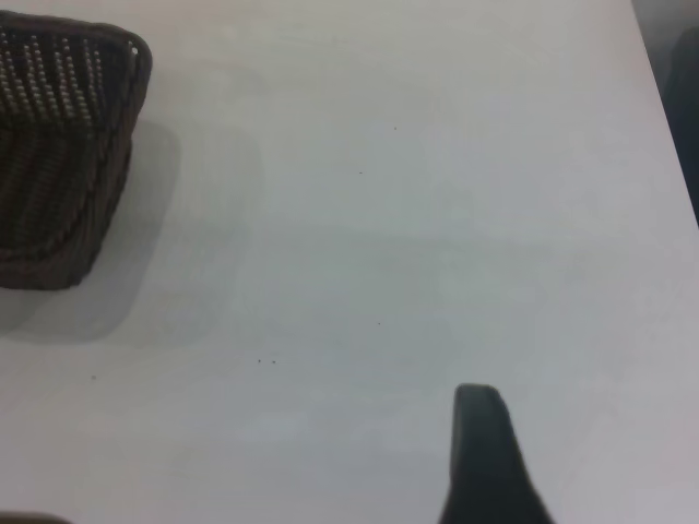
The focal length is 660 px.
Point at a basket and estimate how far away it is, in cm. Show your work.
Pixel: (73, 76)
Edge pixels: (75, 21), (75, 284)
Size in the image = 284 - 21 = 263 px
Real size ≈ 18.6 cm
Depth = focal length · real size / size in the image = 660 · 18.6 / 263 = 46.7 cm
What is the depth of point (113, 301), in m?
0.47
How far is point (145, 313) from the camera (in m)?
0.47
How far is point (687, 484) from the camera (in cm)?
43.0
